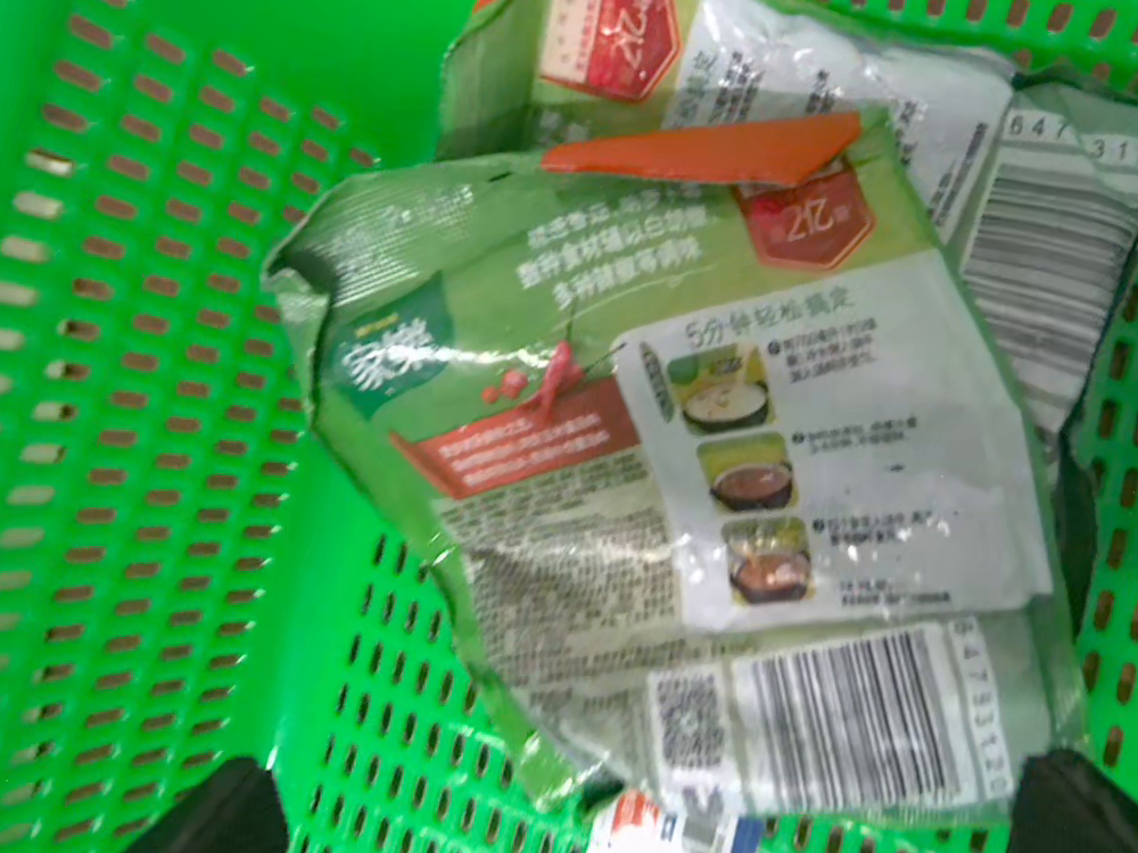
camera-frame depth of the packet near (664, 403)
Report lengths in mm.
Around 130 mm.
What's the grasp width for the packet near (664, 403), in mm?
Around 111 mm.
